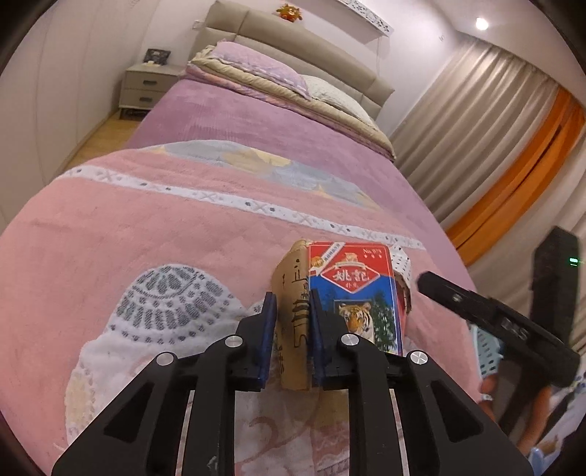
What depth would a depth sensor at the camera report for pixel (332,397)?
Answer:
roughly 126 millimeters
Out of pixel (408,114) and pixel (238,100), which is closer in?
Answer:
pixel (238,100)
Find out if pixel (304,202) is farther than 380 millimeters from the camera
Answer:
no
